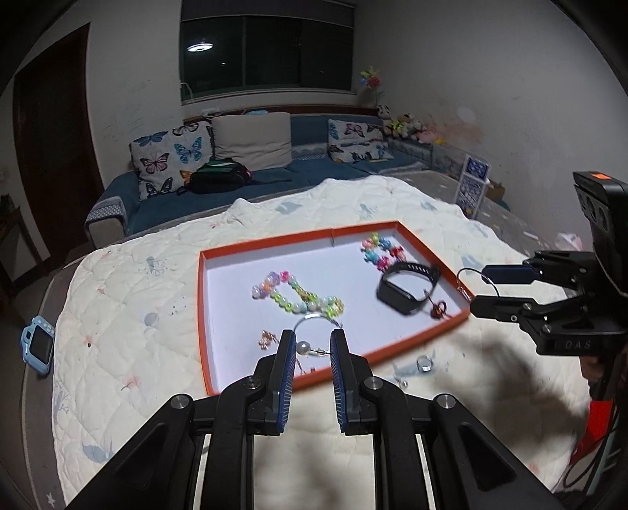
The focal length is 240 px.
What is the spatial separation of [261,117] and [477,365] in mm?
1920

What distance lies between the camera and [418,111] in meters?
1.804

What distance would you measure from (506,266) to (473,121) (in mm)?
2105

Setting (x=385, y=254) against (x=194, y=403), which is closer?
(x=194, y=403)

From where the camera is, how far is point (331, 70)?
7.038 feet

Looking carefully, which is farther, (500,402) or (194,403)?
(500,402)

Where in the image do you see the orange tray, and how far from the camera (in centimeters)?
(202, 297), 23.7 centimeters

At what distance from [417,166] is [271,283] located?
199.3 cm

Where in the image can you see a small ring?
[424,362]

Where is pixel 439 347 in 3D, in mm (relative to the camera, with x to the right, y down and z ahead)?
(134, 81, 226)

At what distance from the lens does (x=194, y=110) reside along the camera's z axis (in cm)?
165.8

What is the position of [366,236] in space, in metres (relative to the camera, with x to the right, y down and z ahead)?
(0.078, -0.055, 0.359)

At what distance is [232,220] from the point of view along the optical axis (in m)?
0.396

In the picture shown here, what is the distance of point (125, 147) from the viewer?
1227mm

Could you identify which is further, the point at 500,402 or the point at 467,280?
the point at 467,280

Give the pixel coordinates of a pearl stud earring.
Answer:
(303, 346)

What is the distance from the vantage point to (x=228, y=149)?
1.514 m

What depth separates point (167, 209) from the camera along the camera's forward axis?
1167mm

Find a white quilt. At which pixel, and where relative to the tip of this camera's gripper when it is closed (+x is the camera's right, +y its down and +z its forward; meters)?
[117, 314], offset (-0.258, 0.019, 0.104)

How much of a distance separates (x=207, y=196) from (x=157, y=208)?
0.325m

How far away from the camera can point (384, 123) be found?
2.075 metres
